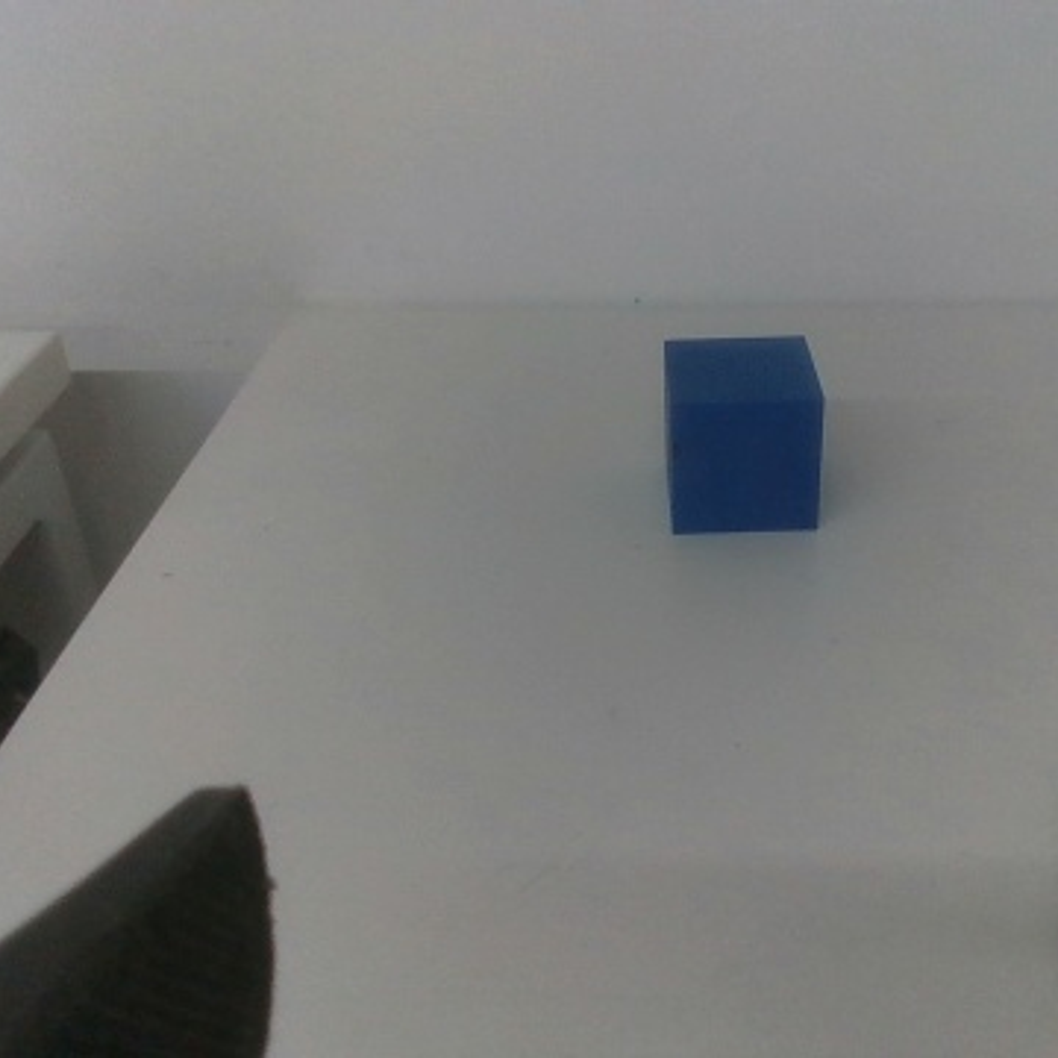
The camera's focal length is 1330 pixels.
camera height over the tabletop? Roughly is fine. 24 cm
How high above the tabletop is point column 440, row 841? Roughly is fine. 0 cm
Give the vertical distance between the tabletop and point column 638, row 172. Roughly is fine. 7 cm
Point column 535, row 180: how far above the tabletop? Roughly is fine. 6 cm
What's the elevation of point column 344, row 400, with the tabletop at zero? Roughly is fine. 0 cm
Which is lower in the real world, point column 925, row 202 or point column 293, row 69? Point column 925, row 202
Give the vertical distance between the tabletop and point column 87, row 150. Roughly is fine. 8 cm
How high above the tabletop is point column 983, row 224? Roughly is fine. 4 cm
